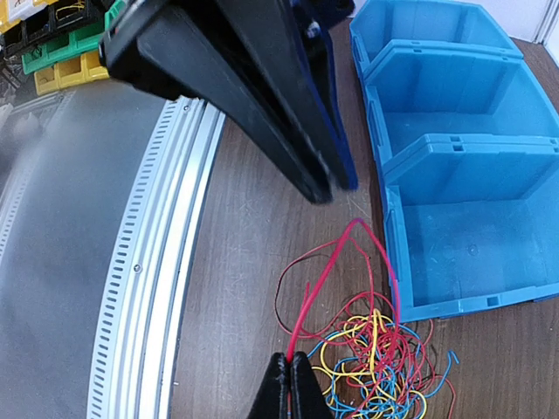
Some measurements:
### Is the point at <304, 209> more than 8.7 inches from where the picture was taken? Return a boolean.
true

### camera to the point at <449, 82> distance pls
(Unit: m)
0.338

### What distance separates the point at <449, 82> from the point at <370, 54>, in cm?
15.6

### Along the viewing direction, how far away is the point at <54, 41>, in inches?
19.2

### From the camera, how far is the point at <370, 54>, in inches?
17.3

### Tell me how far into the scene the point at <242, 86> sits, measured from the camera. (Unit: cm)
7.7

